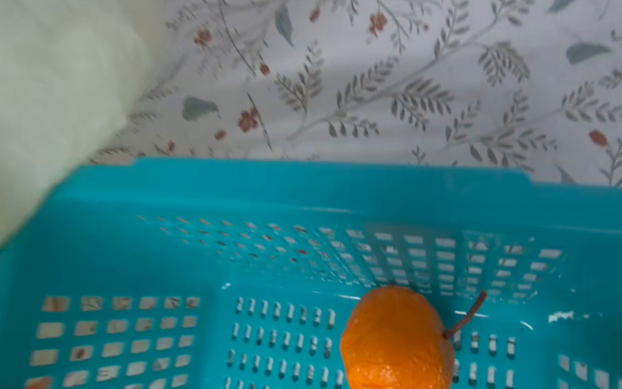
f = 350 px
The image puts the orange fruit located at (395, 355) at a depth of 13.7 centimeters.
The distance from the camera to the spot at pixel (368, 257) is 14.3 centimeters.
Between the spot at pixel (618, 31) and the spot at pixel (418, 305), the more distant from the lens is the spot at pixel (618, 31).
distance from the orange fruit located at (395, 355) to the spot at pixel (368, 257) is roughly 3.9 centimeters
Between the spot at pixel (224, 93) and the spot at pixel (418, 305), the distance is 20.5 centimeters.
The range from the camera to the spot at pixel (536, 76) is 19.3 centimeters.
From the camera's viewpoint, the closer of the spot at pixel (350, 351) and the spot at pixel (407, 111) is the spot at pixel (350, 351).
